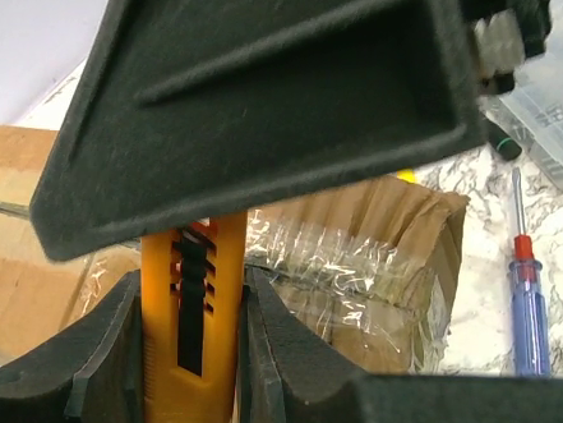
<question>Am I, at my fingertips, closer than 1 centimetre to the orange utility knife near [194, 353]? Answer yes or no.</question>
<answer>No</answer>
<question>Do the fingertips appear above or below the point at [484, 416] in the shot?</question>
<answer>Above</answer>
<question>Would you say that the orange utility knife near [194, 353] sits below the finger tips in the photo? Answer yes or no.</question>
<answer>Yes</answer>
